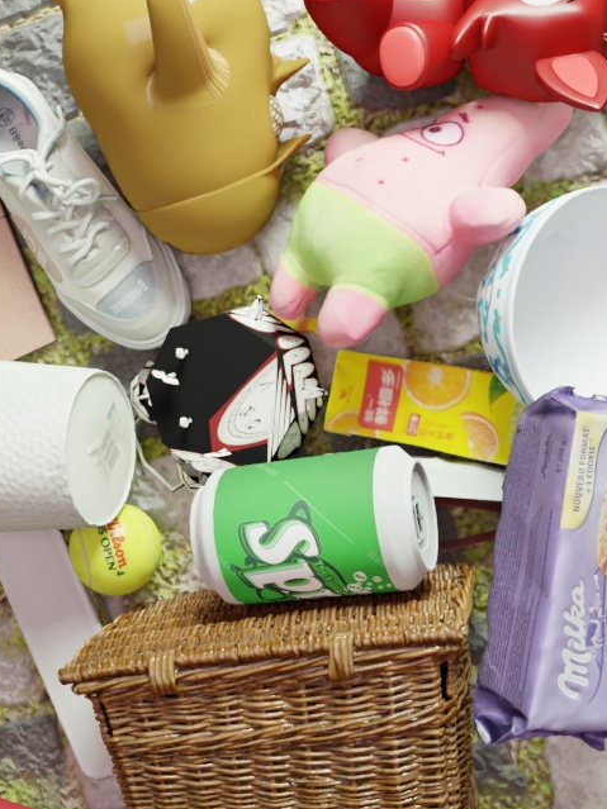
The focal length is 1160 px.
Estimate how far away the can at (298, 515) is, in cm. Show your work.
Opposite edges: (189, 535), (436, 515)
Physical size: about 15.5 cm
Apparent size = sqrt((436 - 189)^2 + (535 - 515)^2) = 248 px
Distance from the camera = focal length * physical size / apparent size = 1160 * 15.5 / 248 = 72.5 cm
